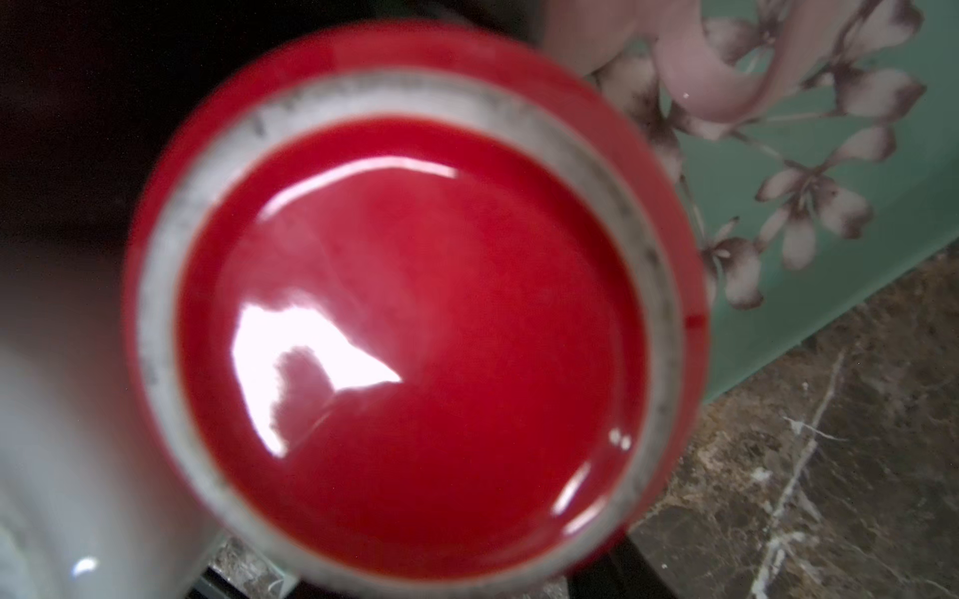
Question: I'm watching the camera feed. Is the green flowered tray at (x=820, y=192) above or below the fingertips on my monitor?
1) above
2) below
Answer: 1)

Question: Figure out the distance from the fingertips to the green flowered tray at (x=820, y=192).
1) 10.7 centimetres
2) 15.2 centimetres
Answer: 2)

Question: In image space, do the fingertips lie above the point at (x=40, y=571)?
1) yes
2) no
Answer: 1)

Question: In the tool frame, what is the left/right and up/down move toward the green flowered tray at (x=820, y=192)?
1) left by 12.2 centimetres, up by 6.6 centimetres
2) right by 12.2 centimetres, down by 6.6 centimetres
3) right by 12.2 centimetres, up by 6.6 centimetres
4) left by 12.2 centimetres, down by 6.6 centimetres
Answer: 3)

